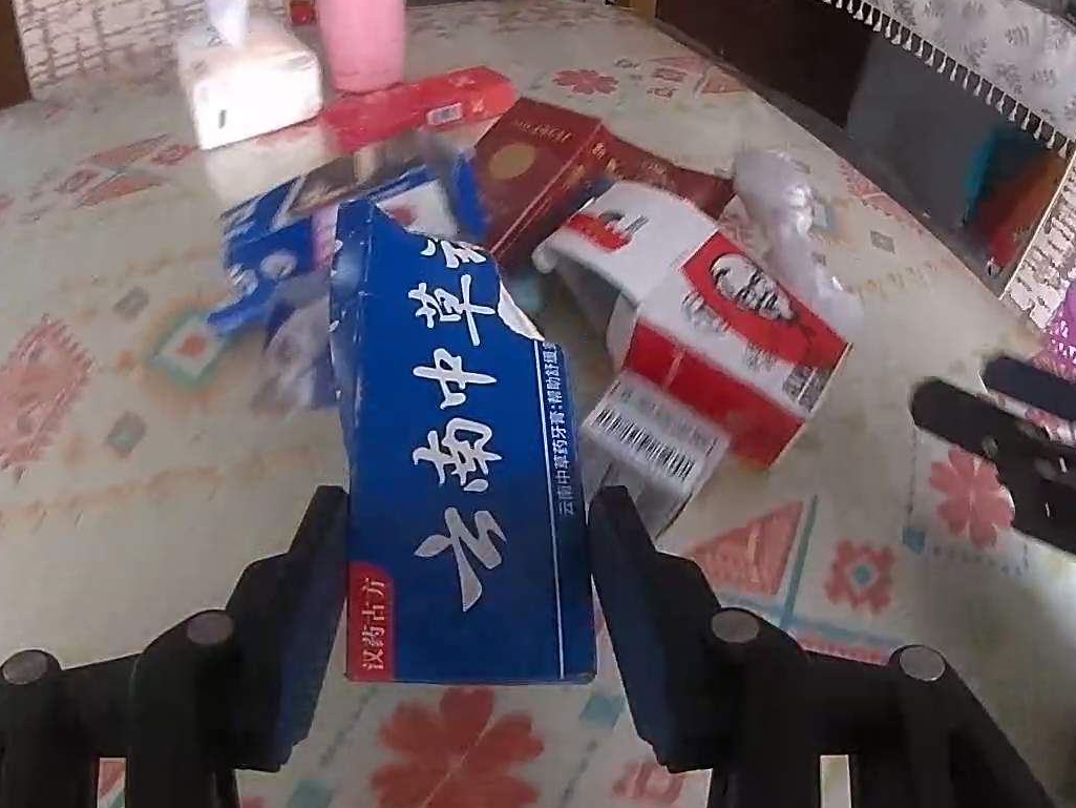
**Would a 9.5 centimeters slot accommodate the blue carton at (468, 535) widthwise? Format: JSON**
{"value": true}

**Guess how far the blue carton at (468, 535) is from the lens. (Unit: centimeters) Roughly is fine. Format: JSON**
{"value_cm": 11}

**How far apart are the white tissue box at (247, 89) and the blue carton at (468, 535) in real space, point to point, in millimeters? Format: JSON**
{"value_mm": 398}

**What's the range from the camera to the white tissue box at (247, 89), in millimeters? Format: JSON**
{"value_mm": 411}

